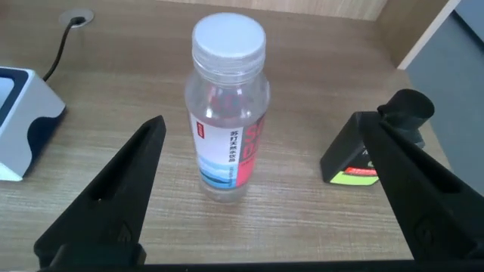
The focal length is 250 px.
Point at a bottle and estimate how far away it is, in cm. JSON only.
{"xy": [228, 90], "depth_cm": 14.4}
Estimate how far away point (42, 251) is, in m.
0.061
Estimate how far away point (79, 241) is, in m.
0.064
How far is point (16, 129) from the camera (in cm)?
26.6
